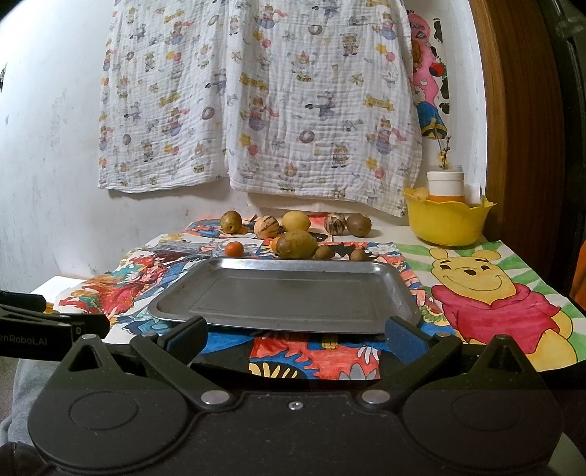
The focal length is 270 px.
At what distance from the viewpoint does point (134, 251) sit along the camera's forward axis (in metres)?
0.47

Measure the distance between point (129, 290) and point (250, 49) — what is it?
59.9 cm

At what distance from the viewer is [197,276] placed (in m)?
0.39

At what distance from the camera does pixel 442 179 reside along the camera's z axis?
475mm

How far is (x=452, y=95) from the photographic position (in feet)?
1.73

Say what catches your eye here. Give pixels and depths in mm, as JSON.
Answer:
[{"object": "bare grey metal tray", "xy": [289, 293], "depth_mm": 360}, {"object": "yellow bowl", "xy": [448, 220], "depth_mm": 459}, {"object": "patterned cloth", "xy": [256, 95], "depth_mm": 574}, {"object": "striped fruit", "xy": [266, 227], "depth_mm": 563}, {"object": "yellow lemon", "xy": [296, 220], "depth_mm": 592}]

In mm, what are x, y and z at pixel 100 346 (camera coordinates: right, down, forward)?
(-63, 30, 67)

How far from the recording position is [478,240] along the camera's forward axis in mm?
509

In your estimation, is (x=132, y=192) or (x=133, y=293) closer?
(x=133, y=293)

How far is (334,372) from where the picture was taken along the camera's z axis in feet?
0.70

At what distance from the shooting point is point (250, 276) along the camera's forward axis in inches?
16.14

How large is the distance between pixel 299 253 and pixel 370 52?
0.51 metres

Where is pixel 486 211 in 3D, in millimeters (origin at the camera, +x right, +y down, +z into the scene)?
(375, -80, 443)

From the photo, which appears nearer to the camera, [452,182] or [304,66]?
[452,182]

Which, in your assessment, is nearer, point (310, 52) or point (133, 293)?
point (133, 293)

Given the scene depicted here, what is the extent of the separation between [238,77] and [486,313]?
26.58 inches

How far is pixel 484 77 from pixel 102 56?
46.41 inches

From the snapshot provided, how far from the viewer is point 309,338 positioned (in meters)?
0.26
